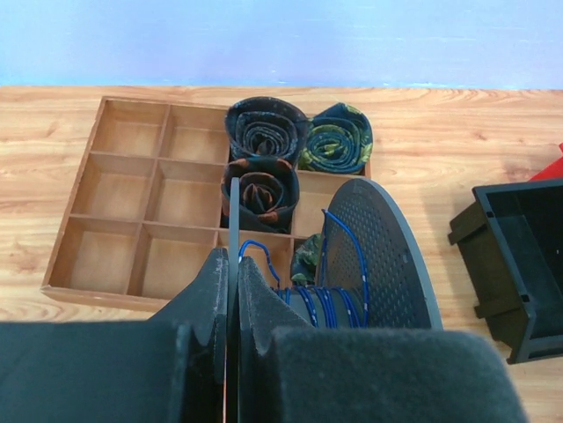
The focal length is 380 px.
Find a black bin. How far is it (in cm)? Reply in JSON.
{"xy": [526, 233], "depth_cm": 47.0}
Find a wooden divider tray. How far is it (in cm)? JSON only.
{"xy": [140, 233], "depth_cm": 41.7}
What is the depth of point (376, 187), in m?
0.164
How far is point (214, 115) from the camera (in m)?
0.503
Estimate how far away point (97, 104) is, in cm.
55.5
